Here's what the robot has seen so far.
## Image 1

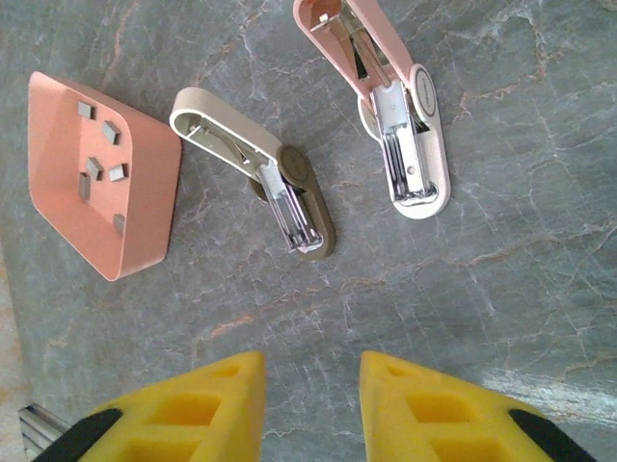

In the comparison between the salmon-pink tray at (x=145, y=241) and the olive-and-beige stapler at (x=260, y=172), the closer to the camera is the olive-and-beige stapler.
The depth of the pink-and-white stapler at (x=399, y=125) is 17 cm.
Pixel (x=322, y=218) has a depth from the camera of 21 cm.
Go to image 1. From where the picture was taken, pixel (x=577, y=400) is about 15 cm away.
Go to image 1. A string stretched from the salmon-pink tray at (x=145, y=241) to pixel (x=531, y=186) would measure 26 cm.
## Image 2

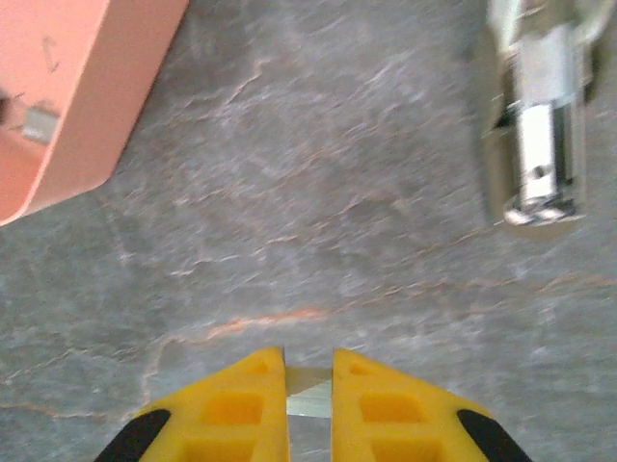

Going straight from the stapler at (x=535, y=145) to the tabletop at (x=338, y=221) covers 7 cm.
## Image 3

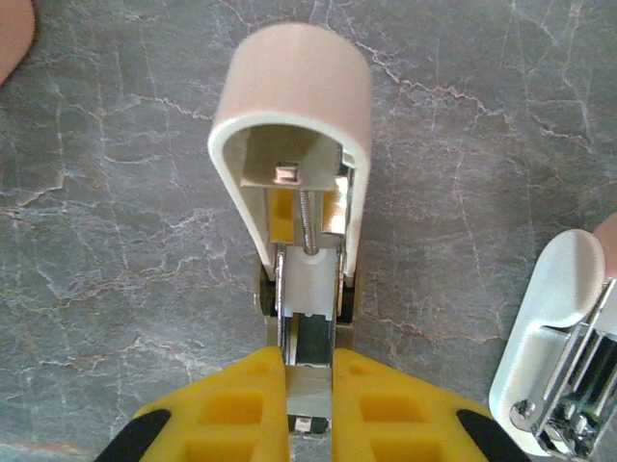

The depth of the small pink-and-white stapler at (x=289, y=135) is 5 cm.
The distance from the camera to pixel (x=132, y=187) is 12 cm.
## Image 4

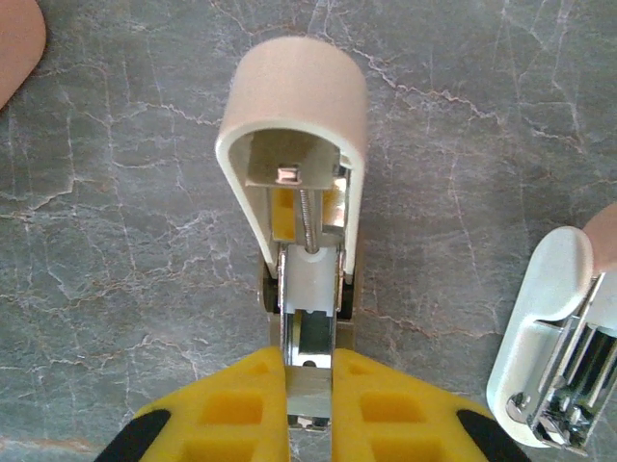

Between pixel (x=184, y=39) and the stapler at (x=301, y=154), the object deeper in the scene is pixel (x=184, y=39).
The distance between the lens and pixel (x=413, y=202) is 12 cm.
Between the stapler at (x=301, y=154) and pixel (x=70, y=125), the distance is 10 cm.
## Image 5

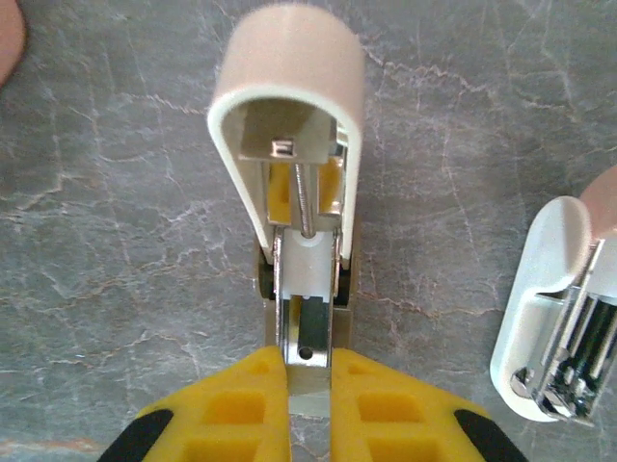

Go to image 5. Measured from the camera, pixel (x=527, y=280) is 11 cm away.
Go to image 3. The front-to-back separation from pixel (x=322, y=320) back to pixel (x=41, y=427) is 3 cm.
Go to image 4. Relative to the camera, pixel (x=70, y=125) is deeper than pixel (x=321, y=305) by 2 cm.
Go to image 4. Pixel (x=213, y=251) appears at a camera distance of 12 cm.
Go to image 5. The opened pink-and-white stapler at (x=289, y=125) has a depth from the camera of 5 cm.
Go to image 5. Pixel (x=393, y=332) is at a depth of 12 cm.
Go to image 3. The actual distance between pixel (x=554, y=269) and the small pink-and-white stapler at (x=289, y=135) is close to 9 cm.
